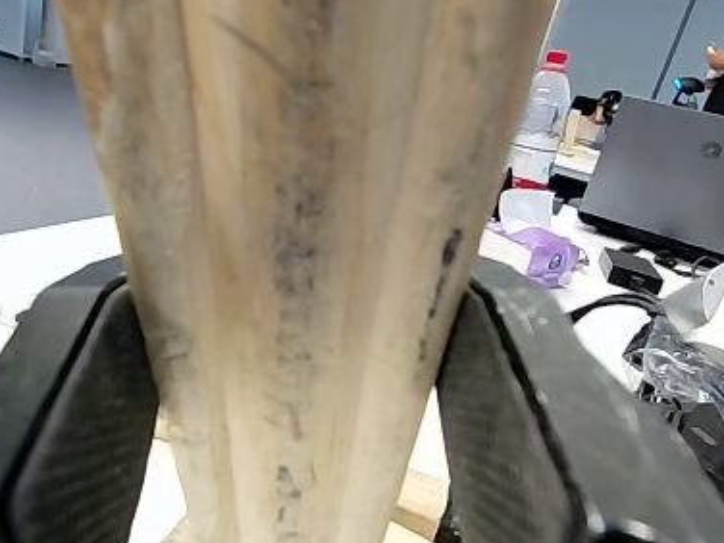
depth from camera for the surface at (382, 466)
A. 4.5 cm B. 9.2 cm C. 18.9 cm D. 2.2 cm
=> B
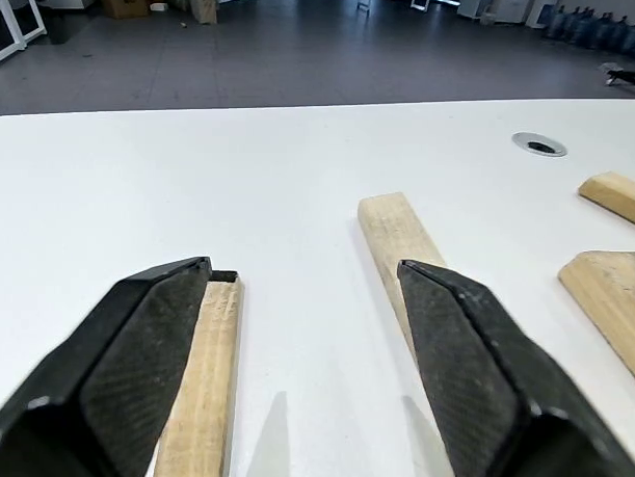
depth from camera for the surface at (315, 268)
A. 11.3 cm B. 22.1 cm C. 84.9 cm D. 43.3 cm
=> B
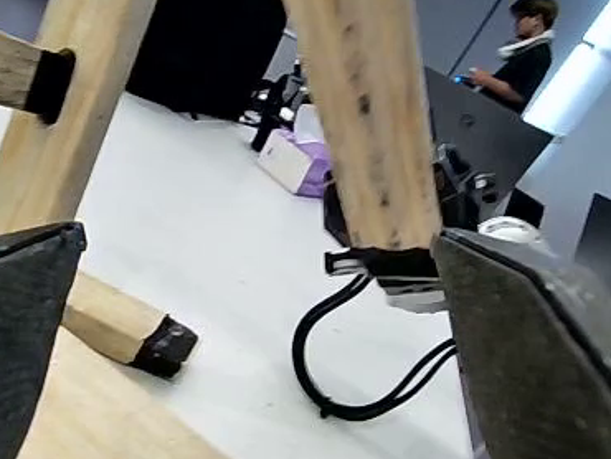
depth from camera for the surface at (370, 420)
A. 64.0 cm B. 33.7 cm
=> B
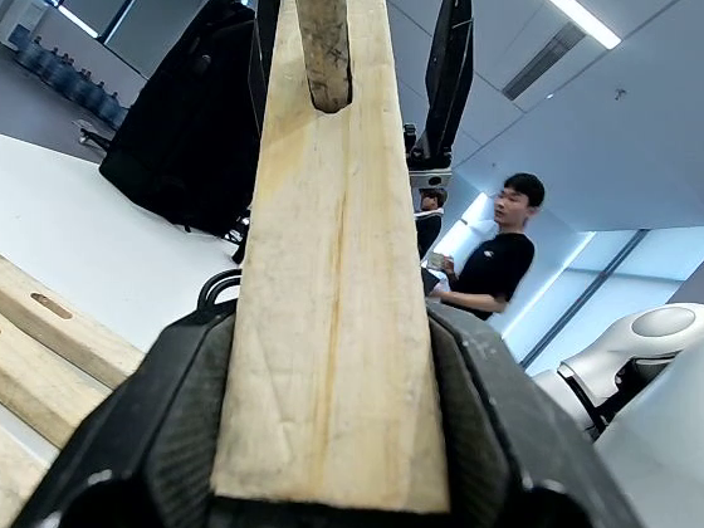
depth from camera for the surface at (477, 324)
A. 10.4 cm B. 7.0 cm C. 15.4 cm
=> B
